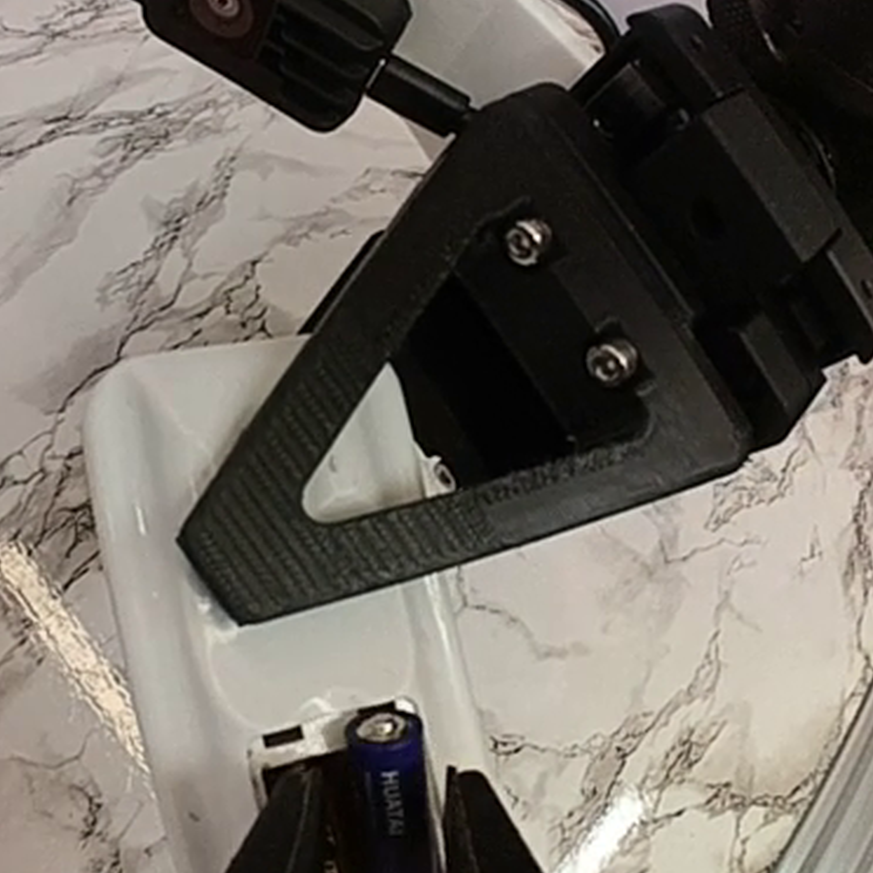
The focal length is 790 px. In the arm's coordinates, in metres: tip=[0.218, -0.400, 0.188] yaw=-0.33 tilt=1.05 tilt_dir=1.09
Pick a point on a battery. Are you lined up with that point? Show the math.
Battery: pixel (381, 766)
Going straight down, the gripper lands at: (384, 805)
Gap right in the picture ≈ -0.001 m
Gap up in the picture ≈ 0.004 m
Picture right, in the arm's axes = (cos(yaw), sin(yaw)) = (cos(-0.33), sin(-0.33)) = (0.946, -0.324)
Picture up, in the arm's axes = (-sin(yaw), cos(yaw)) = (0.324, 0.946)
Move = gap right * picture right + gap up * picture up = -0.001 * (0.946, -0.324) + 0.004 * (0.324, 0.946) = (0.000, 0.004) m
Goal = tip + move = (0.218, -0.400) + (0.000, 0.004) = (0.218, -0.396) m
Length of the move = sqrt(0.000^2 + 0.004^2) = 0.004 m
Lined up (within 0.02 m)? 0.004 < 0.02, so yes
